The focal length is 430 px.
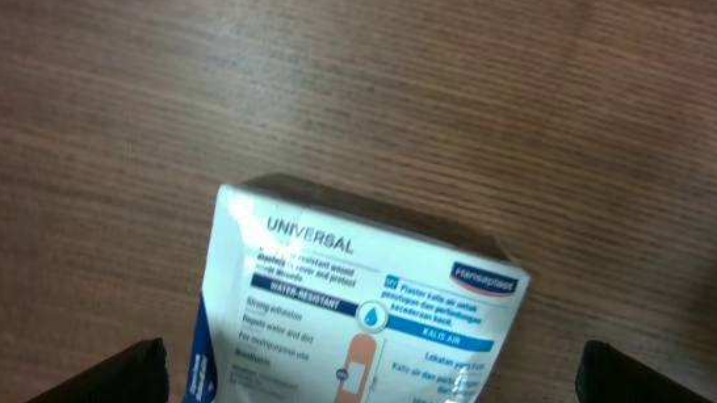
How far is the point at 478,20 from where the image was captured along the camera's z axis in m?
0.130

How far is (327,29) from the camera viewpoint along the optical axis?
13.6 centimetres

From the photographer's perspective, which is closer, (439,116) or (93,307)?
(439,116)

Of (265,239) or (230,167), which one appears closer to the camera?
(265,239)

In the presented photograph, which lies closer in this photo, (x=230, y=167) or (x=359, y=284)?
(x=359, y=284)

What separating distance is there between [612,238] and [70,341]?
19.8 centimetres

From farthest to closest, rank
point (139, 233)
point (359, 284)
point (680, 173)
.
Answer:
point (139, 233) > point (680, 173) > point (359, 284)

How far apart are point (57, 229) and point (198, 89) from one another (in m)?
0.075

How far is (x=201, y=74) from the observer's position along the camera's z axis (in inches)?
5.62

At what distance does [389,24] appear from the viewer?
5.24 inches

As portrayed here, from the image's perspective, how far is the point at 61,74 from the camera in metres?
0.149

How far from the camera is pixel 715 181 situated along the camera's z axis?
0.128 meters

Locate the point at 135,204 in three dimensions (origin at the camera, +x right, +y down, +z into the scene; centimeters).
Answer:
(-7.8, 0.1, 15.2)

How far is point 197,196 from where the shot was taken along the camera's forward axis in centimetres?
14.9

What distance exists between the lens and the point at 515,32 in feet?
0.423

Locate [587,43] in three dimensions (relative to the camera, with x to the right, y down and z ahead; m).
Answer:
(0.070, -0.048, 0.127)

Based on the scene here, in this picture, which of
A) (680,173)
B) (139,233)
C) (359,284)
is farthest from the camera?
(139,233)

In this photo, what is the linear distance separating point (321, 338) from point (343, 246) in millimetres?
25

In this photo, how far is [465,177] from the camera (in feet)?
0.451

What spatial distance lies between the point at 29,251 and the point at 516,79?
0.596ft

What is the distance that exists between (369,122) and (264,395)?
0.086m

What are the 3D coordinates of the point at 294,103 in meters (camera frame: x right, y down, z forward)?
(-0.021, -0.032, 0.140)

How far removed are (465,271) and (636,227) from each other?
70 millimetres
